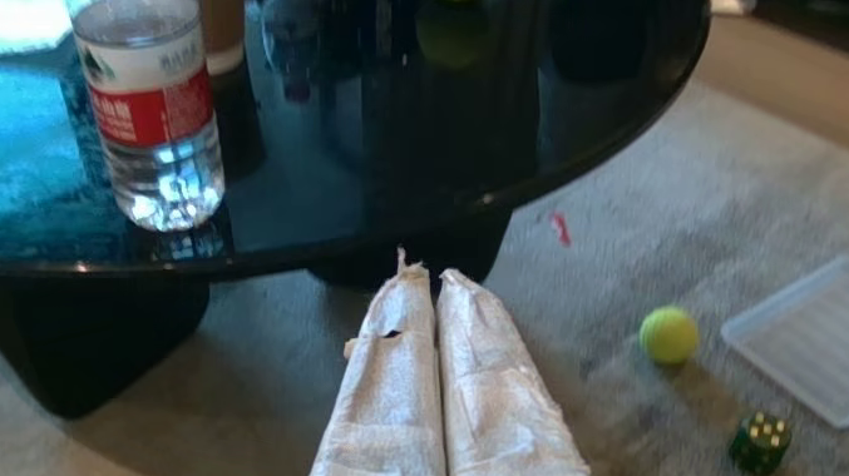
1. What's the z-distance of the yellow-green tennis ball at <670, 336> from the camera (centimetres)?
From the lens, the yellow-green tennis ball at <670, 336> is about 97.1 centimeters away.
